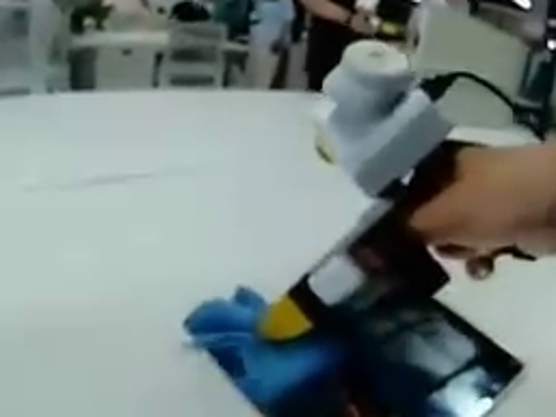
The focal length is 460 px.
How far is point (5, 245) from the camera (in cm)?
41.9
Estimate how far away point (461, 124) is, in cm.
132.8
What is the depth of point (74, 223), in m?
0.474
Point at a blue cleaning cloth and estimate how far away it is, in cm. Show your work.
Location: (271, 372)
Edge pixels: (225, 301), (309, 385)
Apparent span = sqrt((309 - 225)^2 + (385 - 301)^2) = 119 px
Actual span: about 8.2 cm
Depth = focal length * actual span / apparent span = 460 * 8.2 / 119 = 31.7 cm
